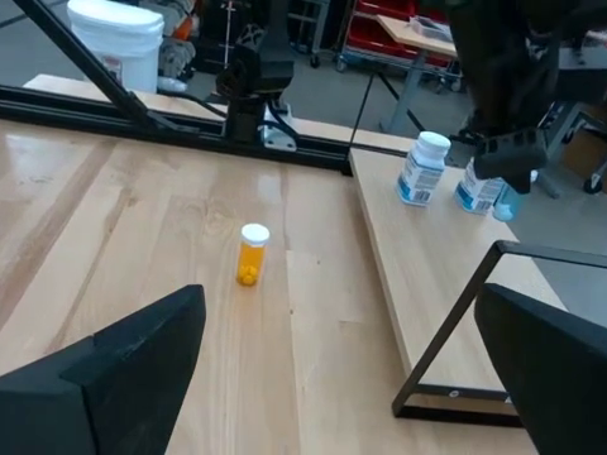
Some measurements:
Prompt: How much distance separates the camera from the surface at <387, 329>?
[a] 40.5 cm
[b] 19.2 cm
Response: a

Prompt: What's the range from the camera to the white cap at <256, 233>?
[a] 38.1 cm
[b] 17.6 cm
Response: a

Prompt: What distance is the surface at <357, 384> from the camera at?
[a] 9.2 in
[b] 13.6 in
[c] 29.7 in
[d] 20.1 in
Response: b

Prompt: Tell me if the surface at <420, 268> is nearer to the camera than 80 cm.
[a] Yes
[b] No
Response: a

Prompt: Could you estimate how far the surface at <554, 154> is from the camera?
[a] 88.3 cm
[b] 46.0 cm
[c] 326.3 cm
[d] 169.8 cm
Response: c

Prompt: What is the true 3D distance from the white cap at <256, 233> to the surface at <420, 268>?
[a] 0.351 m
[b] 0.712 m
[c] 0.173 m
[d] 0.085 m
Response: c

